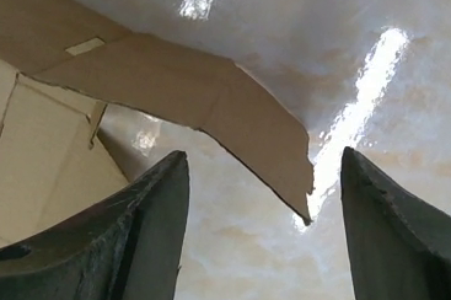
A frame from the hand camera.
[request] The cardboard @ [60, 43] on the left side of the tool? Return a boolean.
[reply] true
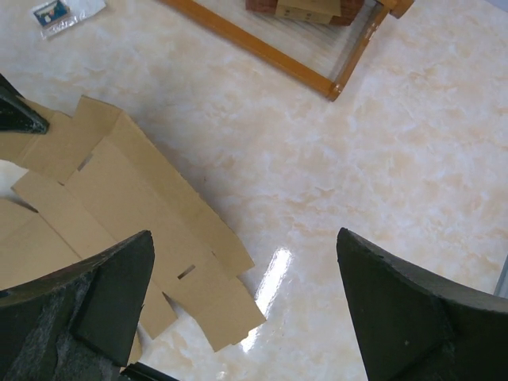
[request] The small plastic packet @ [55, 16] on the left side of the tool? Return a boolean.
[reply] true
